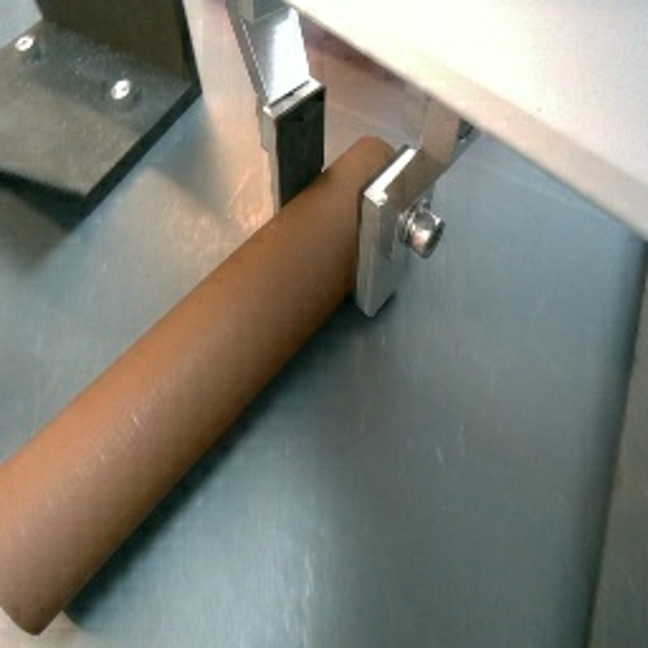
Q1. Distance of the slim brown matte oval rod at x=203, y=418 from the lens? Roughly is fine.
A1. 11 cm.

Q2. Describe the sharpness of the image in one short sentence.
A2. The image is somewhat soft and grainy, with fine detail lost.

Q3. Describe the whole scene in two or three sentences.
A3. A brown cylindrical rod lies diagonally on a grey, scuffed metallic-looking surface, with its far end between two metal gripper jaws. A dark bracket with two bolts sits at the upper left, and a pale flat panel covers the upper right corner.

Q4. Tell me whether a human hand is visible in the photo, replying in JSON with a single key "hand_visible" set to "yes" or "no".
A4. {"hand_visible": "no"}

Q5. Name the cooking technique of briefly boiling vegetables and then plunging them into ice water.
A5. Blanching

Q6. What's the distance from my viewpoint to the spot at x=259, y=535? Roughly is fine.
A6. 11 cm.

